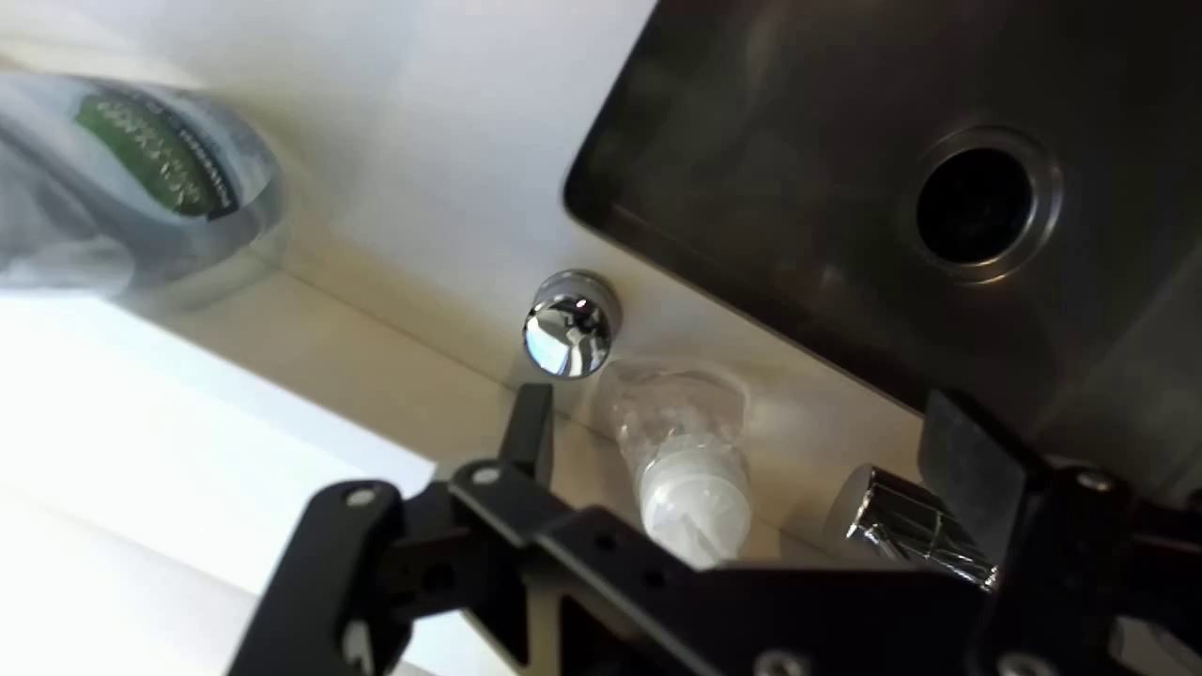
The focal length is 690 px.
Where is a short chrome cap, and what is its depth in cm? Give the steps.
Pixel: (569, 329)
Endpoints: (530, 308), (613, 339)
Apparent size = √((613 − 530)² + (339 − 308)²) = 89 px
Actual size ≈ 4.0 cm
Distance = focal length × actual size / apparent size = 690 × 4.0 / 89 = 31.0 cm
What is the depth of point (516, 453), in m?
0.13
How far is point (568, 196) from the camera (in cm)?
35.4
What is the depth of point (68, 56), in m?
0.33
